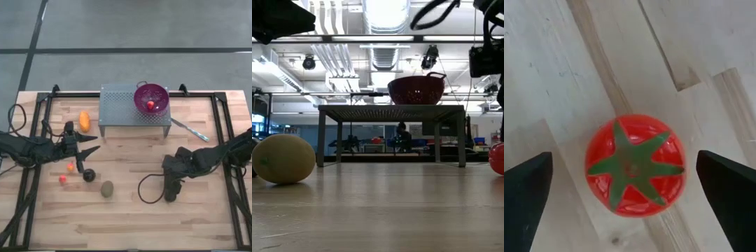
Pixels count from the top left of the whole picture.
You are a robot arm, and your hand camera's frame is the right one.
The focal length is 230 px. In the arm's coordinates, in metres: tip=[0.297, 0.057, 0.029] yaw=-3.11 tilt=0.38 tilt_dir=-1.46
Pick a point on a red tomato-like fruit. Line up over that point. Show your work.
Red tomato-like fruit: pixel (635, 164)
Spot straight below the gripper: (631, 163)
Gap right in the image ≈ 0.002 m
Gap up in the image ≈ 0.000 m
Image right, in the arm's axes = (cos(yaw), sin(yaw)) = (cos(-3.11), sin(-3.11)) = (-1.000, -0.032)
Image up, in the arm's axes = (-sin(yaw), cos(yaw)) = (0.032, -1.000)
Move = gap right × image right + gap up × image up = 0.002 × (-1.000, -0.032) + 0.000 × (0.032, -1.000) = (-0.002, 0.000) m
Goal = tip + move = (0.297, 0.057) + (-0.002, 0.000) = (0.295, 0.057) m
Length of the move = √((-0.002)² + 0.000²) = 0.002 m
Lined up before the move (within 0.02 m)? 0.002 < 0.02, so yes
